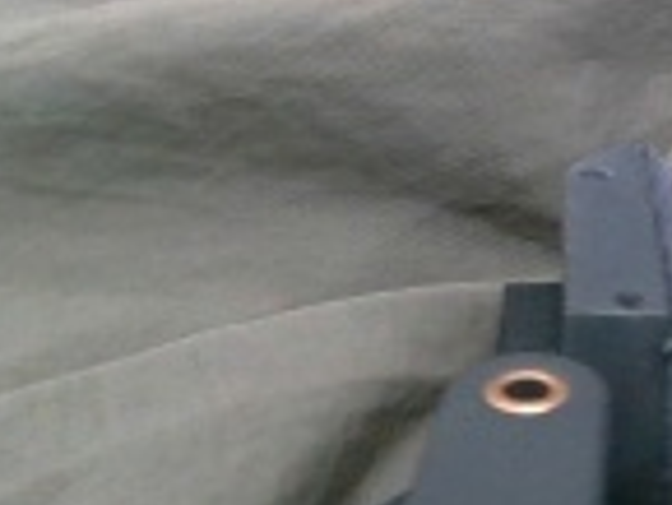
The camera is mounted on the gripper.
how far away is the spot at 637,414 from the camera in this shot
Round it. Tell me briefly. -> That's 8 cm.
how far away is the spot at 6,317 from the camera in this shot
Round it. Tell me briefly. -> That's 13 cm.
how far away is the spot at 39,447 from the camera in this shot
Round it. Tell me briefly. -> That's 11 cm.
